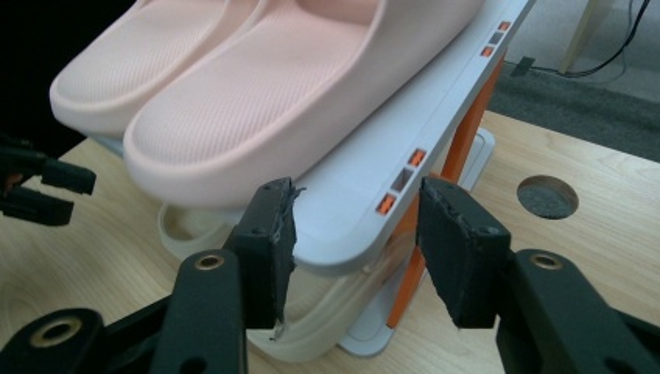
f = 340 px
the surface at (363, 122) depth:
16cm.
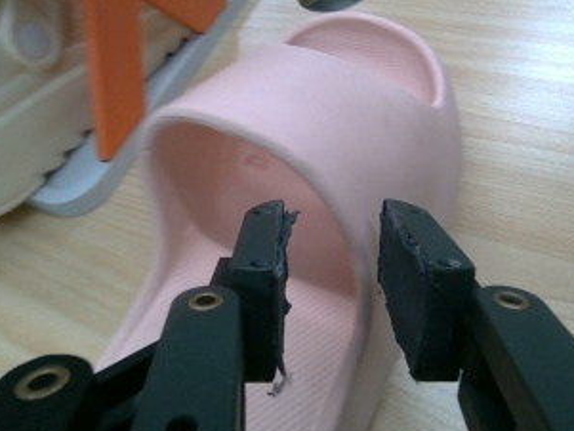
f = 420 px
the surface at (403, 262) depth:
8cm.
